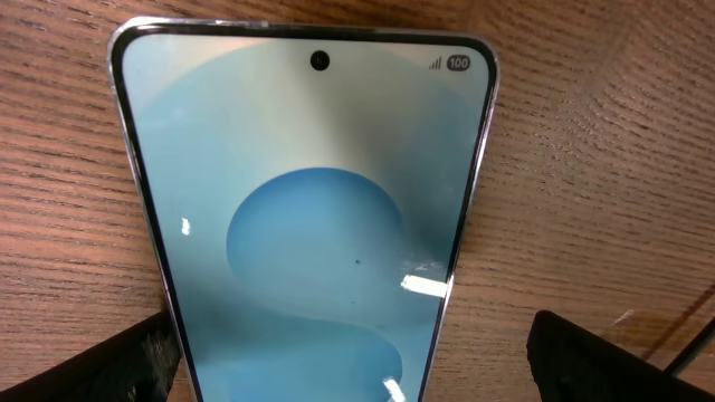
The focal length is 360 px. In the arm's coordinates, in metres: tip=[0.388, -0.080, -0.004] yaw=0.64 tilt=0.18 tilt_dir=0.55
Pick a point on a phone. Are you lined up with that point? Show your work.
Phone: pixel (306, 128)
Going straight down, the gripper lands at: (352, 320)
Offset right in the picture ≈ -0.009 m
Offset up in the picture ≈ 0.053 m
Picture right, in the arm's axes = (cos(yaw), sin(yaw)) = (cos(0.64), sin(0.64)) = (0.802, 0.597)
Picture up, in the arm's axes = (-sin(yaw), cos(yaw)) = (-0.597, 0.802)
Move = offset right * picture right + offset up * picture up = -0.009 * (0.802, 0.597) + 0.053 * (-0.597, 0.802) = (-0.039, 0.037) m
Goal = tip + move = (0.388, -0.080) + (-0.039, 0.037) = (0.349, -0.043) m
Length of the move = sqrt((-0.039)^2 + 0.037^2) = 0.054 m
Lined up (within 0.02 m)? 0.054 >= 0.02, so no
